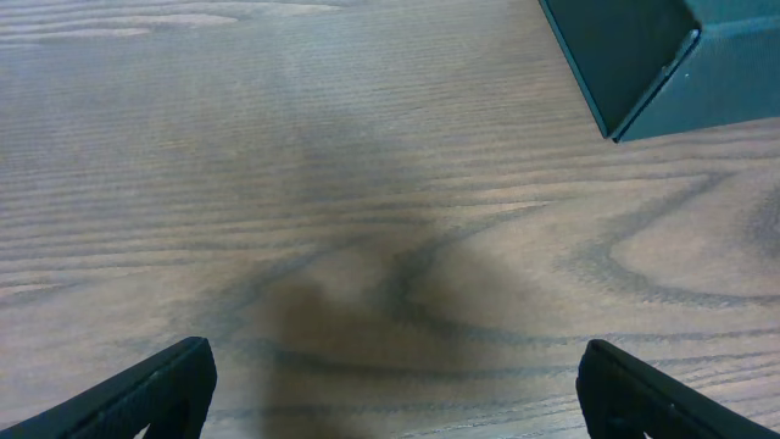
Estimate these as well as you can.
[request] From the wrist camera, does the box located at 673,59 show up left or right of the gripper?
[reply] right
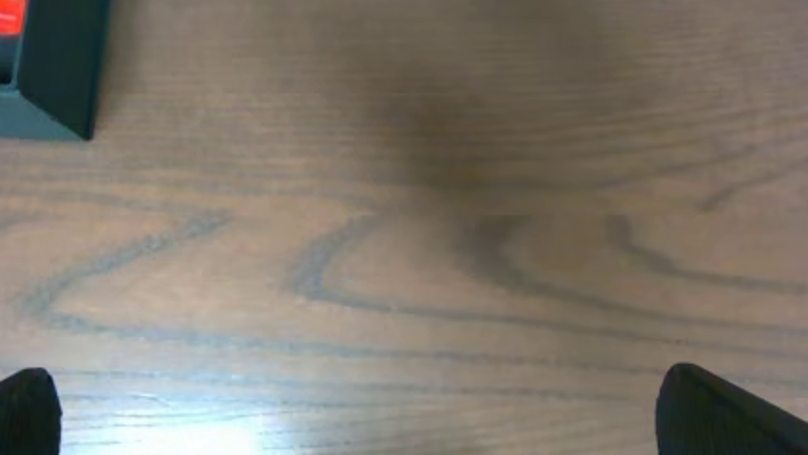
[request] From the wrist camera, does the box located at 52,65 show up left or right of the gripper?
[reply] left
